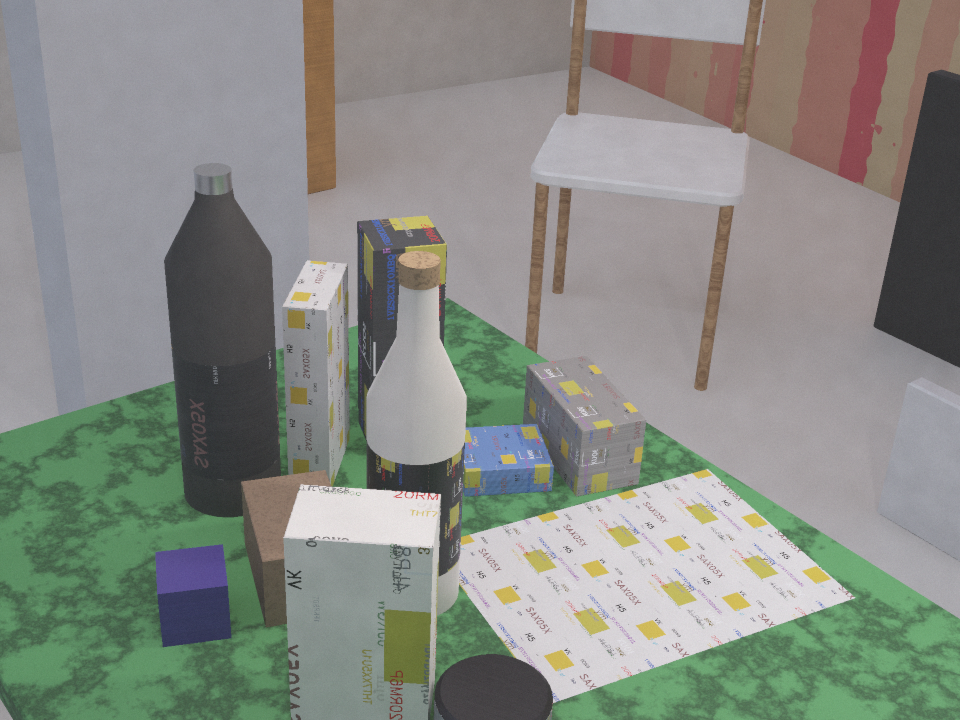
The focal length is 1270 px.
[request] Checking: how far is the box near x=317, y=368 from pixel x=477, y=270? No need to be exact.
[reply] About 86 inches
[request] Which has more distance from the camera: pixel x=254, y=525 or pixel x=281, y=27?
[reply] Pixel x=281, y=27
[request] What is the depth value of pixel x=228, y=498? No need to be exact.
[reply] About 44 inches
